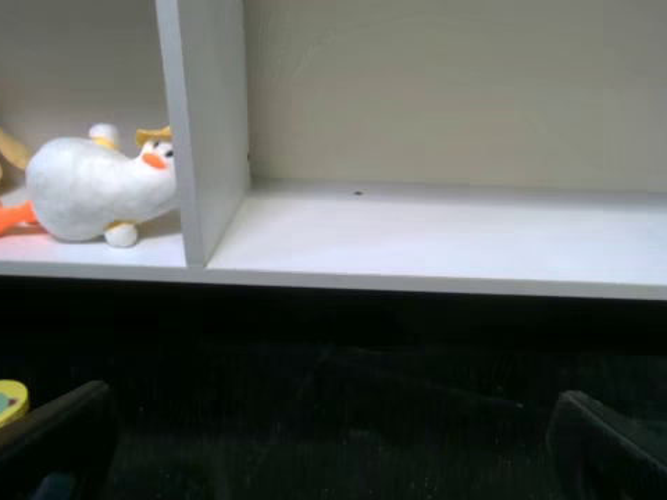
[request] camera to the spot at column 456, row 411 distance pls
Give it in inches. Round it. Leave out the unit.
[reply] 13
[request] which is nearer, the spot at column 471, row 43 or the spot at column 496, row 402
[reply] spot at column 496, row 402
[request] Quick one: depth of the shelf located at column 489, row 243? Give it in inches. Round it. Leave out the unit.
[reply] 14
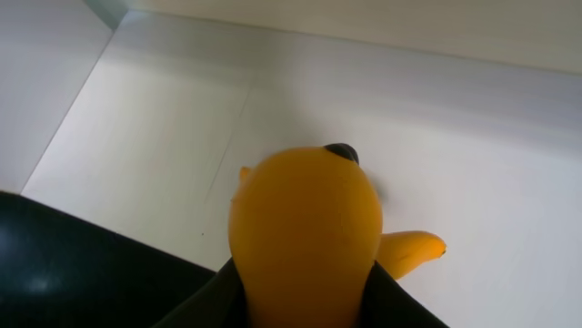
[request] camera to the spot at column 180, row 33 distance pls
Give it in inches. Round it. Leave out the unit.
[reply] 11
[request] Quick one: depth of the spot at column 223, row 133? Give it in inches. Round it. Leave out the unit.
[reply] 9
